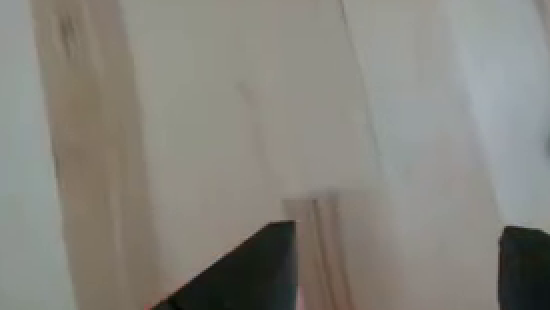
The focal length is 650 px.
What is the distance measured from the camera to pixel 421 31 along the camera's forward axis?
276 mm

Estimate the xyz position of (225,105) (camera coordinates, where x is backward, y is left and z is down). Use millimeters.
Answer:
(-279, 21, -21)

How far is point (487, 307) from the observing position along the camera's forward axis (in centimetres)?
25.8

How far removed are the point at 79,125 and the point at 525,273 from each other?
227 millimetres

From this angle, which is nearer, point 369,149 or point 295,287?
point 295,287

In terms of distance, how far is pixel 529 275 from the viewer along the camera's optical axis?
0.289 feet

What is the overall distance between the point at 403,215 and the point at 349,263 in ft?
0.097

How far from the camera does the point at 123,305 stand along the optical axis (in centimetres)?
27.0

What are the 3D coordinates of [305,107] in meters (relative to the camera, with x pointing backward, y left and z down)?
(-0.276, -0.013, -0.021)

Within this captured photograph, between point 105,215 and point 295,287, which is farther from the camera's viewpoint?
point 105,215

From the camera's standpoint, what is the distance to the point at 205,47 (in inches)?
11.13

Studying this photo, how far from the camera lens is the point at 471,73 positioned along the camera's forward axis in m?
0.272

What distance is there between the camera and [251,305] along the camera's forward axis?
0.250ft

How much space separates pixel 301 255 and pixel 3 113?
0.140m

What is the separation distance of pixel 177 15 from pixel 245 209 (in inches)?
3.53

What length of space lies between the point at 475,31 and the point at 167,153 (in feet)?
0.466

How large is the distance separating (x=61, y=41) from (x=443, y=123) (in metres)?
0.168

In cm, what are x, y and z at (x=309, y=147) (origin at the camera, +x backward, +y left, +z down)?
(-27.3, -1.5, -0.4)

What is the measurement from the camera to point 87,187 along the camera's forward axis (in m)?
0.278

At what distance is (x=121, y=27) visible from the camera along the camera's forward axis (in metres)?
0.287
